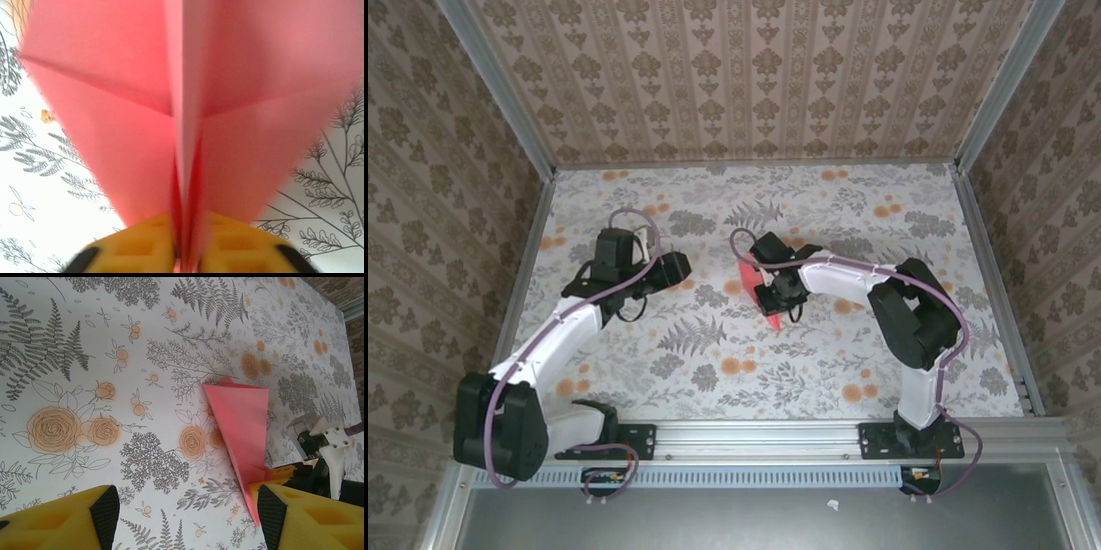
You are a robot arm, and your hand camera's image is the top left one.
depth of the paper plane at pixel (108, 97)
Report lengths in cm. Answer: 9.5
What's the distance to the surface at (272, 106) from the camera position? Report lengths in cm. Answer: 8.6
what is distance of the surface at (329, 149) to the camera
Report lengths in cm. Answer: 8.7
